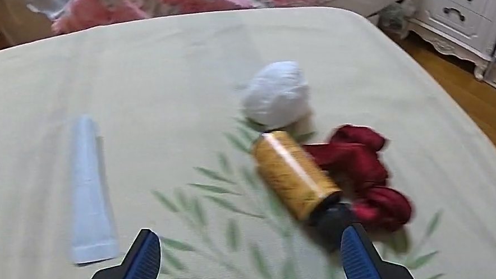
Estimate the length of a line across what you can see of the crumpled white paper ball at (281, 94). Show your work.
True span ≈ 4.2 cm
Endpoints: (242, 98), (309, 92)
Span in pixels = √((309 - 242)² + (98 - 92)²) = 67 px
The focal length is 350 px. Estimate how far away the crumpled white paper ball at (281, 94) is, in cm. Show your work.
Distance from the camera = focal length × true span / span in pixels = 350 × 4.2 / 67 = 21.9 cm
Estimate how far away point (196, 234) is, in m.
0.167
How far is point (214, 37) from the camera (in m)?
0.305
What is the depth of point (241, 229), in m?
0.170
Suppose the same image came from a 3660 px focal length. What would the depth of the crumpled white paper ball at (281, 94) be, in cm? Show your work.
Distance from the camera = focal length × true span / span in pixels = 3660 × 4.2 / 67 = 229.4 cm
